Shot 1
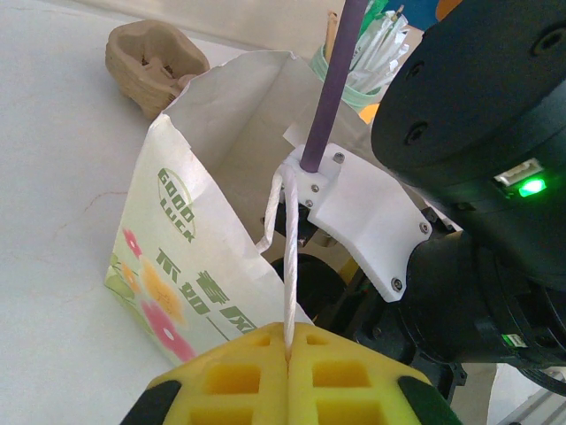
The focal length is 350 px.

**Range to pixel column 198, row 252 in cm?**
16.7 centimetres

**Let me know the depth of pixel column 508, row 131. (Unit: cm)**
6.1 centimetres

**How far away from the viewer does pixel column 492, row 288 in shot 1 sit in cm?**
12.5 centimetres

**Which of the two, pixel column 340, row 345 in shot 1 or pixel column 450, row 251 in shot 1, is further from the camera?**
Pixel column 450, row 251 in shot 1

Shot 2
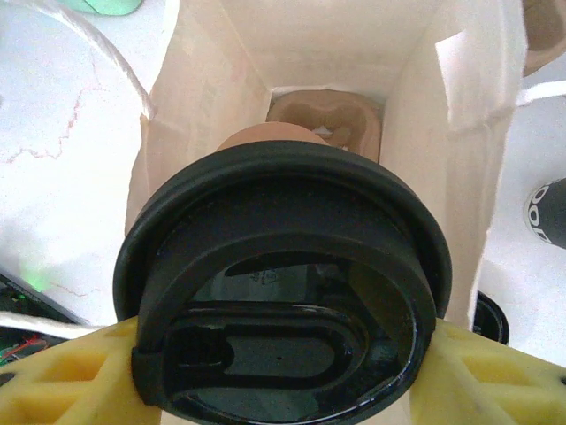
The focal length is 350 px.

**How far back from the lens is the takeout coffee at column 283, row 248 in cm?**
6.5 centimetres

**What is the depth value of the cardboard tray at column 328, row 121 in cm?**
33.5 centimetres

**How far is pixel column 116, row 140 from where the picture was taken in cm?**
39.6 centimetres

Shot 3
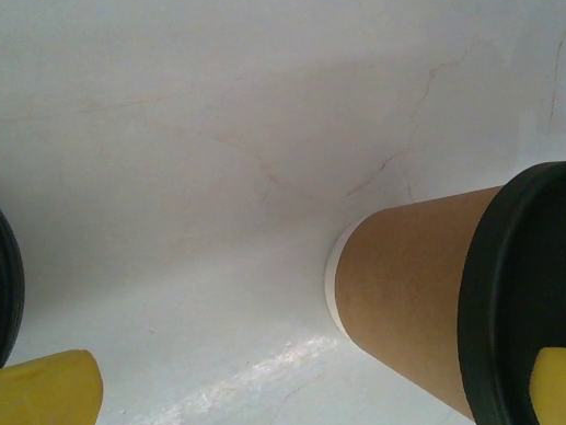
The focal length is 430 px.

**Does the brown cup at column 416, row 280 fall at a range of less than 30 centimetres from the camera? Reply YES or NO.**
YES

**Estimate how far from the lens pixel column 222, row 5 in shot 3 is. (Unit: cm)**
16.6 centimetres

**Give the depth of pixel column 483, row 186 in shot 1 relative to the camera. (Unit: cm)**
7.2 centimetres

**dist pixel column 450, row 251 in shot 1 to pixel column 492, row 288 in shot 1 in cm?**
2.3 centimetres

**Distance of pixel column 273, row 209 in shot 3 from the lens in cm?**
17.5 centimetres

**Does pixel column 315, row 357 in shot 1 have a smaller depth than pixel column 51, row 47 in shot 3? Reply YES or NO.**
YES

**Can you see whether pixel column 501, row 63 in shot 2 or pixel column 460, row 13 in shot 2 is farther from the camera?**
Pixel column 460, row 13 in shot 2

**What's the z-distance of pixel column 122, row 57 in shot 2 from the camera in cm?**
39.2 centimetres

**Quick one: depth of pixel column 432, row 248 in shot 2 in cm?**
8.4 centimetres

